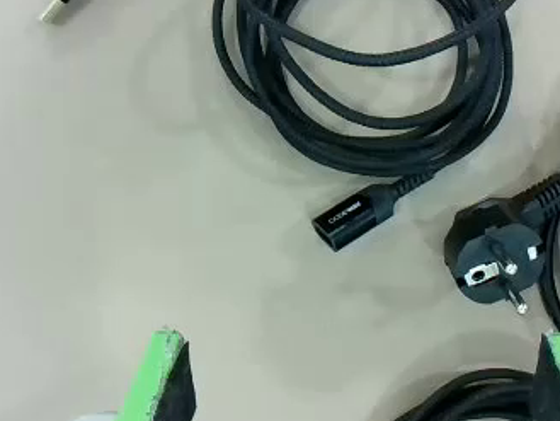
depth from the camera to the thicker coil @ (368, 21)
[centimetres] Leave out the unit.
26.5
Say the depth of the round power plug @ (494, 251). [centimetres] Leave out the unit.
22.3
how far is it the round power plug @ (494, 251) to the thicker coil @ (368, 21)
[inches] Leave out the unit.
4.6
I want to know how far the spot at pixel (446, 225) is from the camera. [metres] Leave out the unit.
0.259
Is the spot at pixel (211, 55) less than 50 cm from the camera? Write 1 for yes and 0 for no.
1
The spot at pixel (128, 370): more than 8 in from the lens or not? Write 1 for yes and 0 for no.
1
